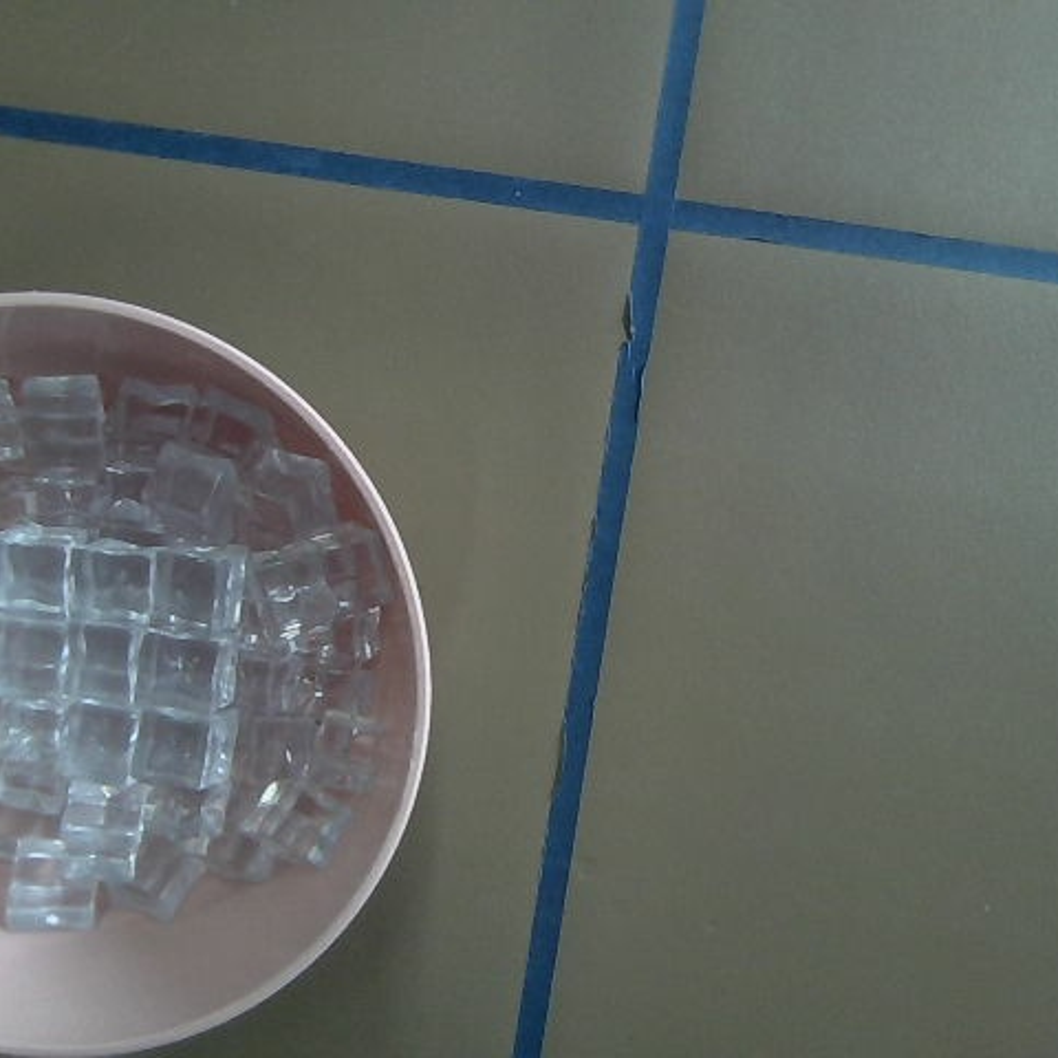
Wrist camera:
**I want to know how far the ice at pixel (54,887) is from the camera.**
It's about 31 centimetres away.

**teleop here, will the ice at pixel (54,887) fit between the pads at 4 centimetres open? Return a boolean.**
true

